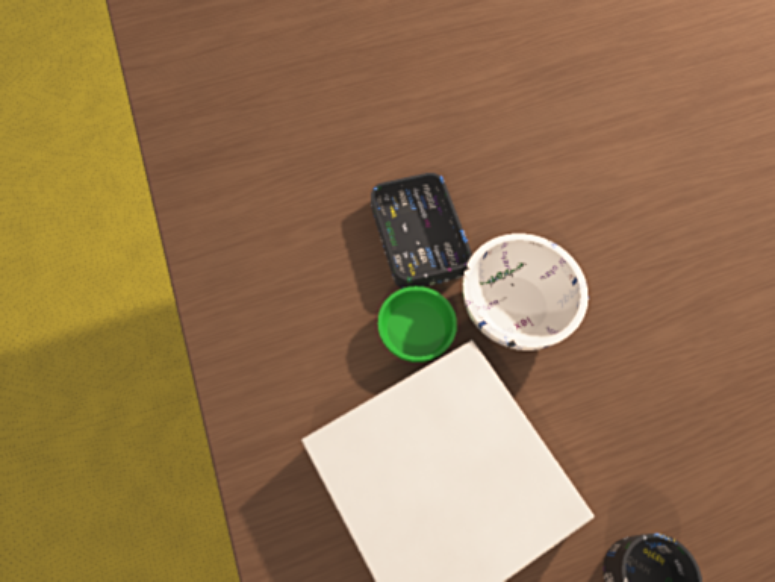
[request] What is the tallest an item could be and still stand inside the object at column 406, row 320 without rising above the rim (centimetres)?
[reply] 1.3 cm
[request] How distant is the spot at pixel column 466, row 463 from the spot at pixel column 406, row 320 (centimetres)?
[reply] 11.8 cm
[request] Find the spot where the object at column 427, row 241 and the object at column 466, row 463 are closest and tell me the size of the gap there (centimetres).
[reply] 6.2 cm
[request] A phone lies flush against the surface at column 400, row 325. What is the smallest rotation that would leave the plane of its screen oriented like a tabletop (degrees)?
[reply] 0°
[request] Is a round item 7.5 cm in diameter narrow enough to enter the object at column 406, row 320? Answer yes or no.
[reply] no
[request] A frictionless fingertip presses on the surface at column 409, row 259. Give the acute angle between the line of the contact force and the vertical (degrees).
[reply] 0°
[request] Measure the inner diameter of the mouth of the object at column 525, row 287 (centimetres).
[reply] 8.0 cm
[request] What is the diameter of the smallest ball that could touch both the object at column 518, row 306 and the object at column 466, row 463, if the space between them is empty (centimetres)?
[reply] 1.0 cm
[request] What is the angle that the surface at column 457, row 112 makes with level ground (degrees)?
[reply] 0°
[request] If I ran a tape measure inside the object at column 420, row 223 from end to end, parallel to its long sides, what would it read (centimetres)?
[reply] 8.7 cm
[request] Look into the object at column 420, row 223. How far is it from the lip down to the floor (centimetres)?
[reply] 1.6 cm
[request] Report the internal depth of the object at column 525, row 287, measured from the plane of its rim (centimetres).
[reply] 3.1 cm
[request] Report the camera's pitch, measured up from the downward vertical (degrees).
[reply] 25°
